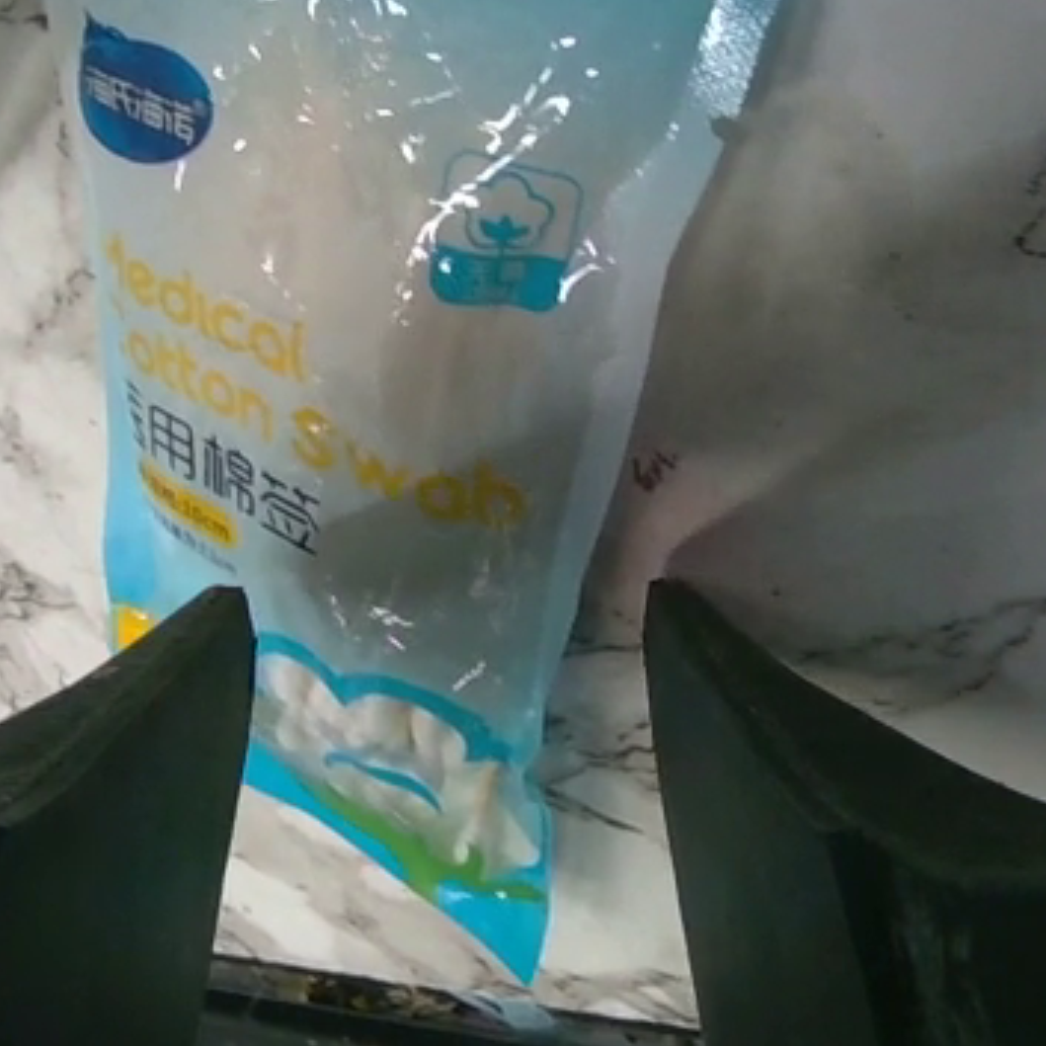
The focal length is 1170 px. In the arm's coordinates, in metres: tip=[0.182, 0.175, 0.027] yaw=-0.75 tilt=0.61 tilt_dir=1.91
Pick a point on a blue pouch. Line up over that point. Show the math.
Blue pouch: pixel (410, 10)
Spot straight below the gripper: (446, 613)
Error right in the picture ~ -0.005 m
Error up in the picture ~ 0.072 m
Picture right, in the arm's axes = (cos(yaw), sin(yaw)) = (cos(-0.75), sin(-0.75)) = (0.732, -0.682)
Picture up, in the arm's axes = (-sin(yaw), cos(yaw)) = (0.682, 0.732)
Move = error right * picture right + error up * picture up = -0.005 * (0.732, -0.682) + 0.072 * (0.682, 0.732) = (0.045, 0.056) m
Target = tip + move = (0.182, 0.175) + (0.045, 0.056) = (0.227, 0.231) m
Length of the move = sqrt(0.045**2 + 0.056**2) = 0.072 m
Already lined up (within 0.02 m)? 0.072 >= 0.02, so no
